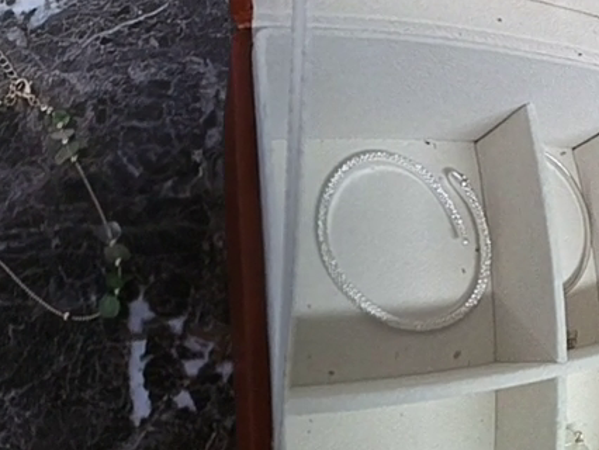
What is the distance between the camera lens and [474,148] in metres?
0.164

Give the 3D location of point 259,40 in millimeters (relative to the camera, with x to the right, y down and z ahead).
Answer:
(-8, -40, 100)

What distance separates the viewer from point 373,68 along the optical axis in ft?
0.401

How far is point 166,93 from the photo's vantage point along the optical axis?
0.156 m

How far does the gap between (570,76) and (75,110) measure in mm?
160

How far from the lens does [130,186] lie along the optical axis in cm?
14.6

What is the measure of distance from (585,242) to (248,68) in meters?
0.145

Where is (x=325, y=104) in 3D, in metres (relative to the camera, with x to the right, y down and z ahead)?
(0.008, -0.035, 0.138)

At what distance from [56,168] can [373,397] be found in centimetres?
11.9

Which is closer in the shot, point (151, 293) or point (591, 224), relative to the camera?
point (151, 293)

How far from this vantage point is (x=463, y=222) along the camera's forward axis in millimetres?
157

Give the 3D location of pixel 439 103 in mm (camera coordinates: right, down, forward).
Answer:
(43, -37, 139)

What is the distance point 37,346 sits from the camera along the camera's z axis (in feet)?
0.423

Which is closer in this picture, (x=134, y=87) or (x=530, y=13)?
(x=530, y=13)

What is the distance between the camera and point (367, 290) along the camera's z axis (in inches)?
5.81

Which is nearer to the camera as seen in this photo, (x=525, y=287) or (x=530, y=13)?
(x=530, y=13)

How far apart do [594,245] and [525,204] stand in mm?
54

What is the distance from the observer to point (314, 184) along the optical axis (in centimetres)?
15.2

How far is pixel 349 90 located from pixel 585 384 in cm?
13.6

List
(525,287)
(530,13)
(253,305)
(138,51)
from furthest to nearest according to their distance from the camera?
(138,51) > (525,287) > (530,13) > (253,305)

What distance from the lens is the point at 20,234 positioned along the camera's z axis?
136mm

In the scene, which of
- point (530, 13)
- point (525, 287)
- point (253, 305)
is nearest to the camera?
point (253, 305)
